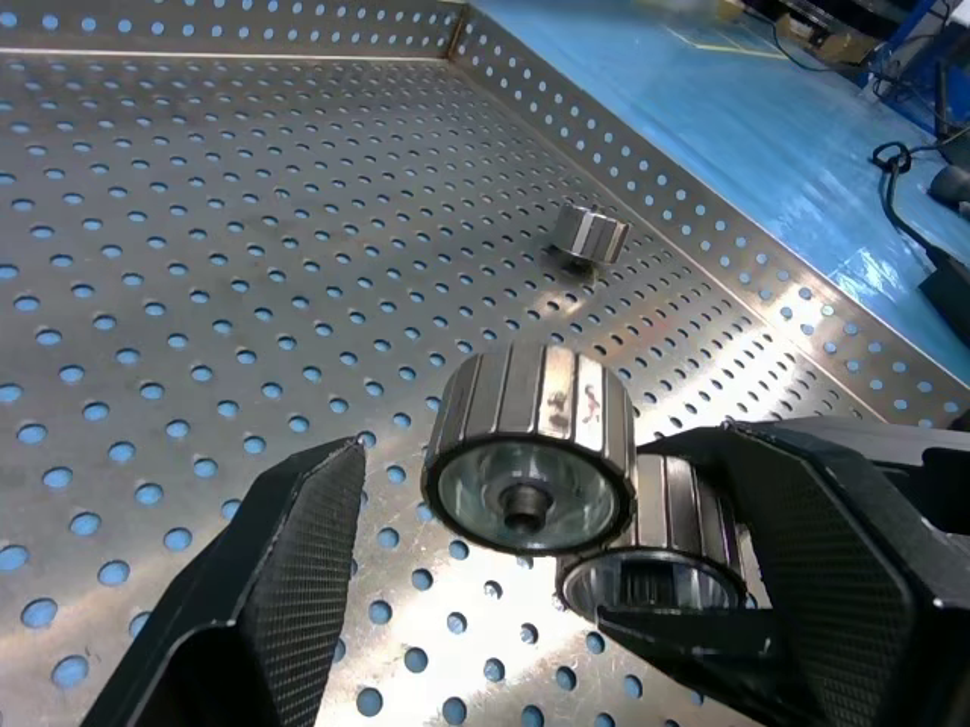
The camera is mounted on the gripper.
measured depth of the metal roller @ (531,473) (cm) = 9.2
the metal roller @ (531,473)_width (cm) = 3.2
